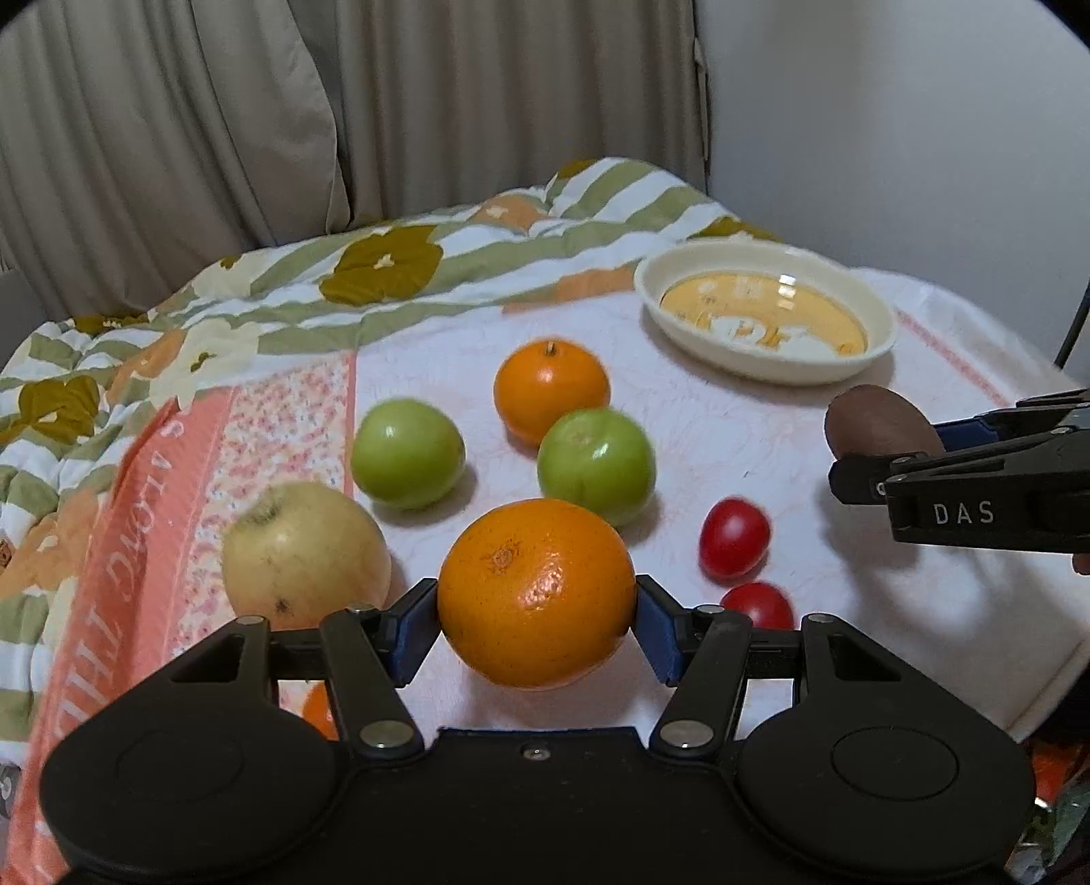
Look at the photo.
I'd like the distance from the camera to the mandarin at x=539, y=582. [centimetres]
Maybe 12.6 centimetres.
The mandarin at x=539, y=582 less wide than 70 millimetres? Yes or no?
Yes
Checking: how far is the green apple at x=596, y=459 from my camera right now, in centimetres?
Roughly 20.7 centimetres.
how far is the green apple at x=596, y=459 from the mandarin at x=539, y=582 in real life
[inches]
Approximately 3.6 inches.
